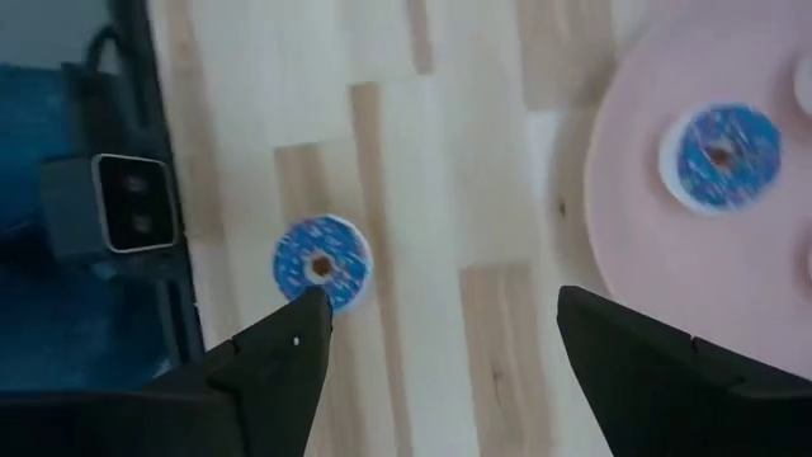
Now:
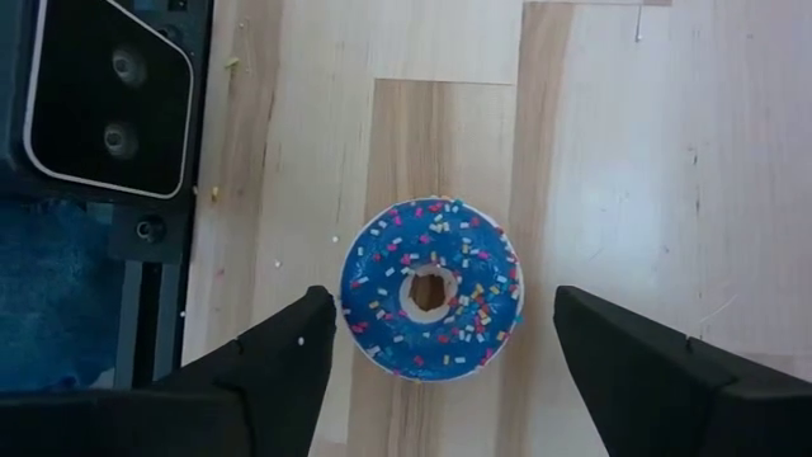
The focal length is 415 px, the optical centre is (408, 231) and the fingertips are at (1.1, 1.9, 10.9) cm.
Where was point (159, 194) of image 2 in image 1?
[167, 244]
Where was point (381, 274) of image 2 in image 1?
[292, 264]
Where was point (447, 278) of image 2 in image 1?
[333, 255]
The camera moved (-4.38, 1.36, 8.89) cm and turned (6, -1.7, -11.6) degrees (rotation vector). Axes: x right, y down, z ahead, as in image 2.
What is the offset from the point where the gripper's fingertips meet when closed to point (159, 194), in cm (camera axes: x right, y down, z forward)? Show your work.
In image 1: (167, 244)
Lens distortion: small
With the camera's turn undone = (167, 244) rotated by (-6, 1.7, 11.6) degrees = (180, 240)
Parallax in y = 240 - 194 = 46 px
Pixels from centre = 240 - 231 = 9 px
Depth = (focal length * move down - pixels from centre * move ahead) / parallax = (415 * 1.36 - 9 * 8.89) / 46 = (564.4 - 80.01) / 46 = 484.39 / 46 = 10.5 cm
Right of the camera = (x - centre x) * depth / focal length = (159 - 408) * 10.5 / 415 = -6.3 cm
Down from the camera = (y - centre y) * depth / focal length = (194 - 231) * 10.5 / 415 = -0.9 cm
Offset = (right, down, depth) - fingertips = (-6.3, -0.9, 10.5) - (1.1, 1.9, 10.9) = (-7.4, -2.8, -0.4) cm
Between the fingers? no
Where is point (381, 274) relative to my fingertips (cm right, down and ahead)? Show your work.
In image 1: (292, 264)
Lens distortion: small
With the camera's turn undone = (292, 264) rotated by (-6, 1.7, 11.6) degrees = (295, 285)
Parallax in x = 295 - 381 = -86 px
Pixels from centre = 295 - 408 = -113 px
Depth = (focal length * move right - pixels from centre * move ahead) / parallax = (415 * (-4.38) - (-113) * 8.89) / (-86) = (-1817.7 - (-1004.57)) / (-86) = -813.13 / (-86) = 9.5 cm
Right of the camera = (x - centre x) * depth / focal length = (381 - 408) * 9.5 / 415 = -0.6 cm
Down from the camera = (y - centre y) * depth / focal length = (274 - 231) * 9.5 / 415 = 1.0 cm
Offset = (right, down, depth) - fingertips = (-0.6, 1.0, 9.5) - (1.1, 1.9, 10.9) = (-1.7, -0.9, -1.4) cm
Between the fingers? maybe
